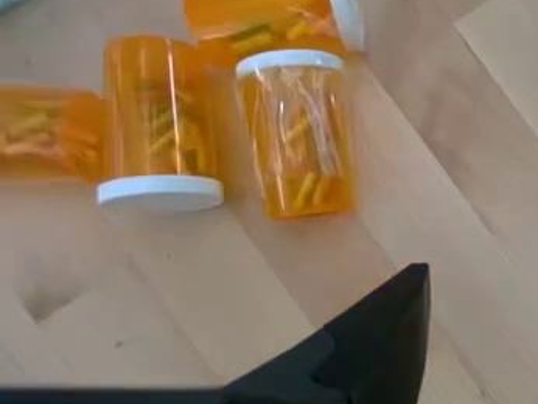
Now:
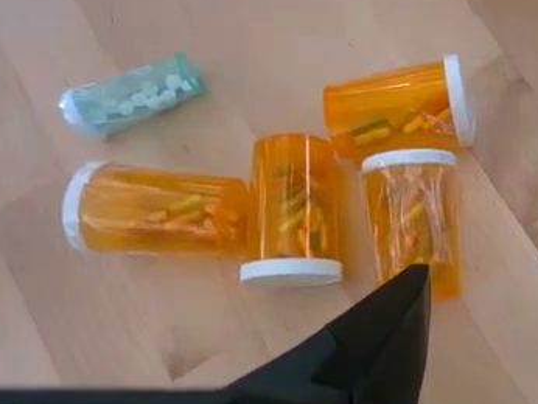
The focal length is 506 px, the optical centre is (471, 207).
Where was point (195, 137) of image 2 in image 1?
[35, 47]
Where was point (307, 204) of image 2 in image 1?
[176, 118]
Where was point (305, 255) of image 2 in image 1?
[176, 172]
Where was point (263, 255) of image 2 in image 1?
[123, 173]
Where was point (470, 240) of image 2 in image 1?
[366, 154]
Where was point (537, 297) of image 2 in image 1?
[438, 210]
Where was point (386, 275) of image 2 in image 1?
[271, 193]
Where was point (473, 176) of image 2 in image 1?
[363, 82]
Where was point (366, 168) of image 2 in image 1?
[240, 74]
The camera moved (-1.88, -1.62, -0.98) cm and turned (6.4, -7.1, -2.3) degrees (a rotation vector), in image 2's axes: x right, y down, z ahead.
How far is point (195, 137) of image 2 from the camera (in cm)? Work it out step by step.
Same point in image 1: (35, 47)
Lens distortion: too large to triangulate
Depth by eye ≈ 26.9 cm
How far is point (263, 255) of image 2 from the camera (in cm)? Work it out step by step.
Same point in image 1: (123, 173)
Lens distortion: small
Without the rotation = (123, 173) rotated by (-6.4, 7.1, 2.3) degrees = (210, 218)
Shift in x = 210 - 263 = -53 px
Pixels from centre = 210 - 471 = -261 px
Depth = (focal length * move right - pixels from centre * move ahead) / shift = (506 * (-1.88) - (-261) * (-0.98)) / (-53) = (-951.28 - 255.78) / (-53) = -1207.06 / (-53) = 22.8 cm
